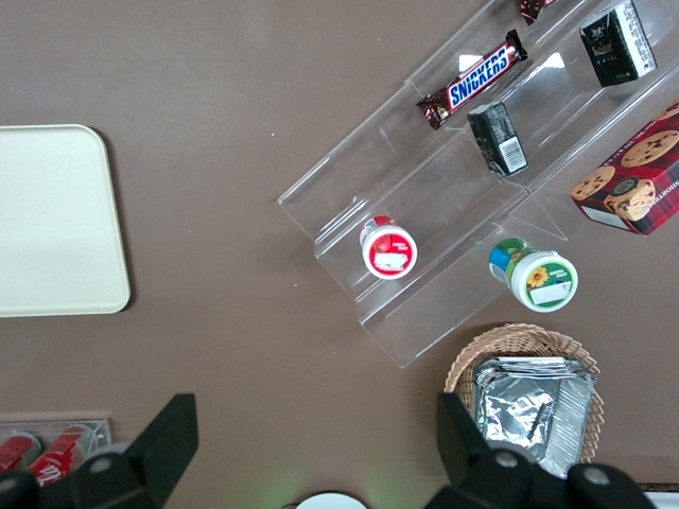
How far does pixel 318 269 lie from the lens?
0.602m

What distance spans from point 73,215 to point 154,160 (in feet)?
0.445

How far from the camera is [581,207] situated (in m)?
0.435

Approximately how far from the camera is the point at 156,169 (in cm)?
55.7

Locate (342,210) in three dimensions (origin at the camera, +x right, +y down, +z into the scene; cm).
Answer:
(-0.5, -5.6, 57.7)

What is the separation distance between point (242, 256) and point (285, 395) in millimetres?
230

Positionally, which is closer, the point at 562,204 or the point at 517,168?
the point at 517,168

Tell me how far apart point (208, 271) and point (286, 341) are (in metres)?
0.154

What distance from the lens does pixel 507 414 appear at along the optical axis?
60.9cm

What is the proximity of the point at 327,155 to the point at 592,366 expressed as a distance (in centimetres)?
48.3

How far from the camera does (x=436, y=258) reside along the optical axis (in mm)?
580

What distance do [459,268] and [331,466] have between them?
0.391m

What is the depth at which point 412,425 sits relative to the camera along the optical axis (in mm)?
673

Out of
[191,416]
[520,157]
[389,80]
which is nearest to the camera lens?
[191,416]

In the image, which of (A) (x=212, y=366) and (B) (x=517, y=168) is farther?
(A) (x=212, y=366)

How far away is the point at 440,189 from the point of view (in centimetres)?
57.7

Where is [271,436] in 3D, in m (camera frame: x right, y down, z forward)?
(-0.119, 0.294, 0.670)

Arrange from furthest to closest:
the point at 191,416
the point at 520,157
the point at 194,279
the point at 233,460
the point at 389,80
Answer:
the point at 233,460, the point at 194,279, the point at 389,80, the point at 520,157, the point at 191,416

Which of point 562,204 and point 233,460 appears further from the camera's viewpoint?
point 233,460

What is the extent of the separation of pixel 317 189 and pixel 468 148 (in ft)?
0.685

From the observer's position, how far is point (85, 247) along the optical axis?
58.1 cm

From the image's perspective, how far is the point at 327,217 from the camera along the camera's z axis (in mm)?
580

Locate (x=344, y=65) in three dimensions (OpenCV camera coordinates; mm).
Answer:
(-2, -234, 531)
